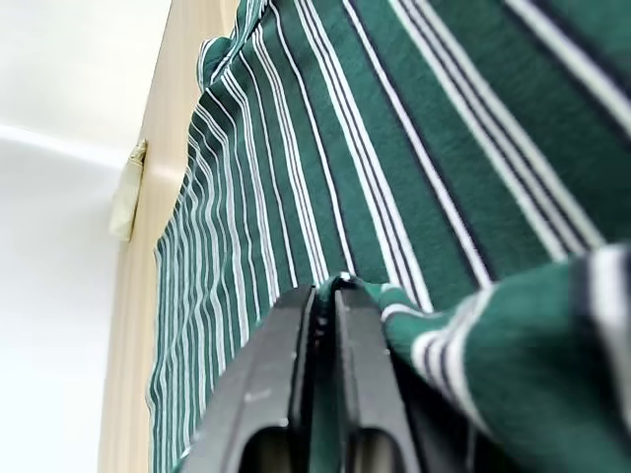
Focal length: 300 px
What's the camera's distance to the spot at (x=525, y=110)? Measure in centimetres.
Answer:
7.6 centimetres
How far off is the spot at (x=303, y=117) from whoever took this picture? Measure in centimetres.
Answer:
14.2 centimetres
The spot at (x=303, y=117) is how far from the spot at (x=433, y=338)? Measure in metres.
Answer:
0.119 metres
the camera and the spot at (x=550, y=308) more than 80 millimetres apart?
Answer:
no
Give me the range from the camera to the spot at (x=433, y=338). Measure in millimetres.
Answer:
63 millimetres
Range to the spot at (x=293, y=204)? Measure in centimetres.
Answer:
14.1 centimetres
